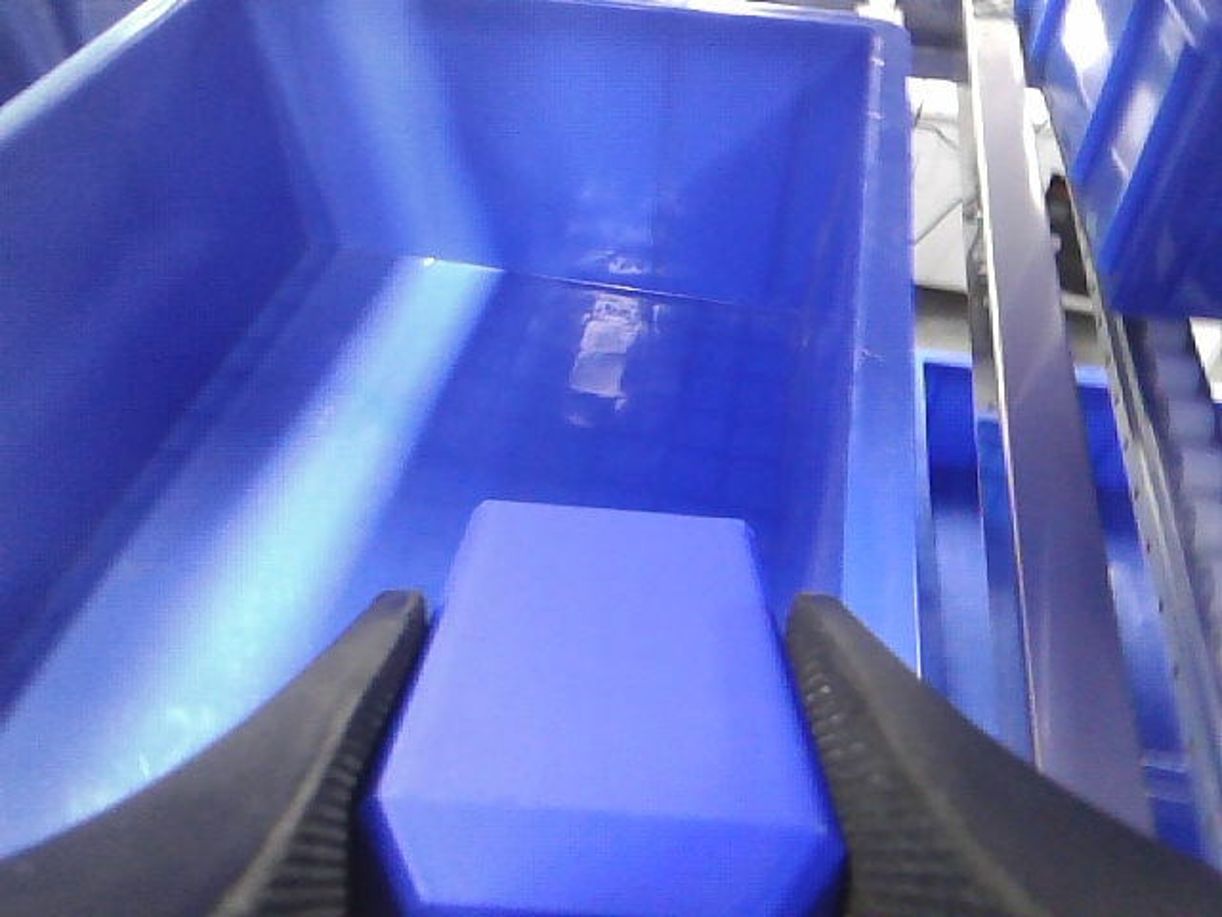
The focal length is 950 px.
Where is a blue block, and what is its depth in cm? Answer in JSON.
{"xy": [600, 749], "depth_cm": 8.6}
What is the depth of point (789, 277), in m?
0.545
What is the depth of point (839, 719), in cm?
9.0
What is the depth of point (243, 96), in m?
0.506
